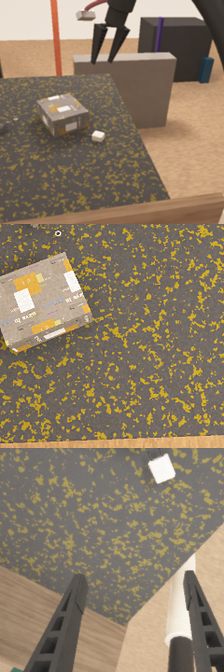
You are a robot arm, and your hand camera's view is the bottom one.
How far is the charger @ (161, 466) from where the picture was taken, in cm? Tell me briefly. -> The depth of the charger @ (161, 466) is 33.5 centimetres.
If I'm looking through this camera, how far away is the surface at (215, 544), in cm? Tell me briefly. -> The range from the camera to the surface at (215, 544) is 138.6 centimetres.
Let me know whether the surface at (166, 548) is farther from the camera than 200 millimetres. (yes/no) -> yes
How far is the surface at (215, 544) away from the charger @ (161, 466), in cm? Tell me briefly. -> The direct distance between the surface at (215, 544) and the charger @ (161, 466) works out to 121.7 centimetres.
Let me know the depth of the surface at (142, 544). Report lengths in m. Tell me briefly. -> Along the camera's viewing axis, the surface at (142, 544) is 0.465 metres out.
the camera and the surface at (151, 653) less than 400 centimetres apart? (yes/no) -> yes
